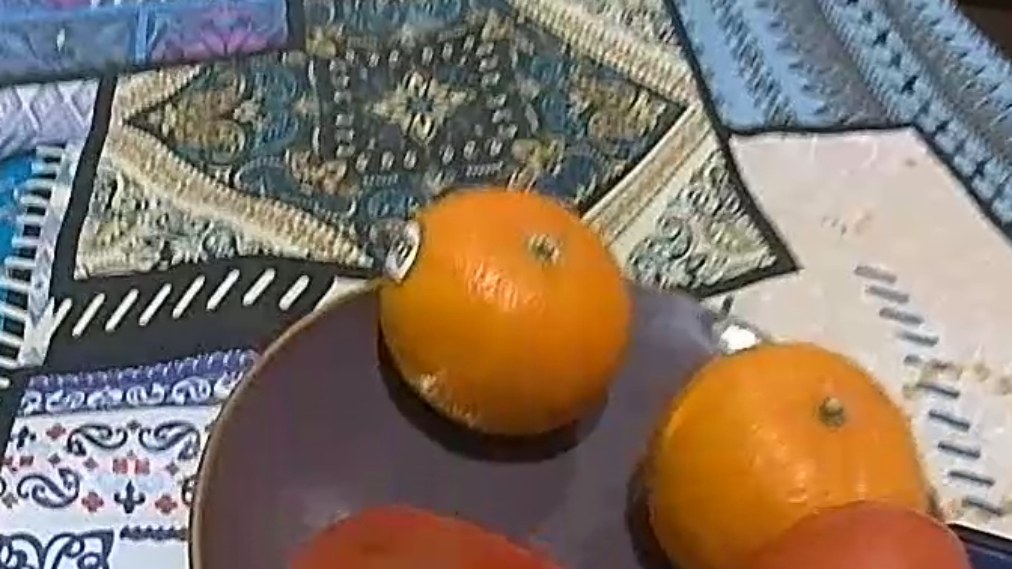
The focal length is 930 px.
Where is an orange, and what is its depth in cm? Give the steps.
Pixel: (505, 309)
Opposite edges: (393, 255), (617, 367)
Size in pixels = sqrt((617 - 393)^2 + (367 - 255)^2) = 250 px
Physical size ≈ 6.0 cm
Depth = focal length * physical size / size in pixels = 930 * 6.0 / 250 = 22.3 cm
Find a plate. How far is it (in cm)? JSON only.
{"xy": [321, 431], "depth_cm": 22.2}
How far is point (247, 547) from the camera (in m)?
0.190
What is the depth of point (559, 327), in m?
0.214
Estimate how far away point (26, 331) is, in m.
0.250
